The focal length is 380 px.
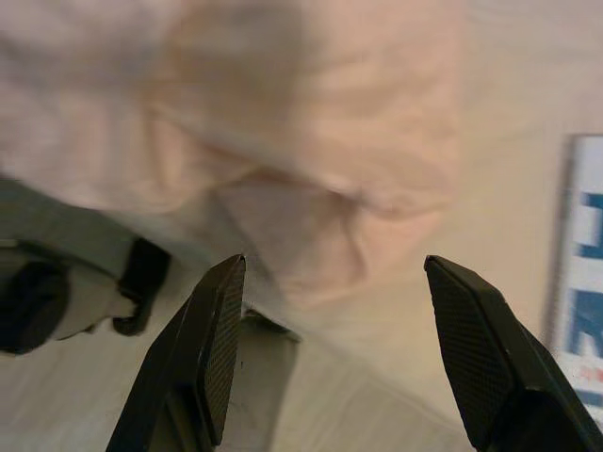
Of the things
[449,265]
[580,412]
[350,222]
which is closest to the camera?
[580,412]

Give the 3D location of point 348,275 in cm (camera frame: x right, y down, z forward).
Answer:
(2.2, 2.6, 18.1)

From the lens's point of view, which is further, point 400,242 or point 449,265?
point 400,242

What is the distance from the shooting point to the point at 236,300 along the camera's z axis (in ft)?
0.325

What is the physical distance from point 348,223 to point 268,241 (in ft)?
0.126

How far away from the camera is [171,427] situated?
0.215ft

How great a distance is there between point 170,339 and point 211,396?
0.045 feet

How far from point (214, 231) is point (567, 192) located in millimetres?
183

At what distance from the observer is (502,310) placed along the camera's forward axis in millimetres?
81

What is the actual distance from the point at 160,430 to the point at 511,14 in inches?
9.70

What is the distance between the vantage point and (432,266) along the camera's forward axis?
108mm

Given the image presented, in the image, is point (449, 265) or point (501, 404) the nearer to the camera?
point (501, 404)

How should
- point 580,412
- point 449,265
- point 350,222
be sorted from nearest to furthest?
point 580,412 → point 449,265 → point 350,222

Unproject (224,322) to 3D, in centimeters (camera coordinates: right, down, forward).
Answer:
(-1.7, 2.3, 8.5)

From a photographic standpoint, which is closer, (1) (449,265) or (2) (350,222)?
(1) (449,265)

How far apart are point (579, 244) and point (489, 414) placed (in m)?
0.161

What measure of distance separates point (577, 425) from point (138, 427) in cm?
7.1

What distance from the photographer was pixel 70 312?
38.0 cm

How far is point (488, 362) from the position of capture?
7.6 cm

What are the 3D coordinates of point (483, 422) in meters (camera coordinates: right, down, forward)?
(0.037, 0.041, 0.077)

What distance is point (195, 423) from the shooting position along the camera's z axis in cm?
7.2

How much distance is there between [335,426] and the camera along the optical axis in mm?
644

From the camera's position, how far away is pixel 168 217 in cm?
18.3
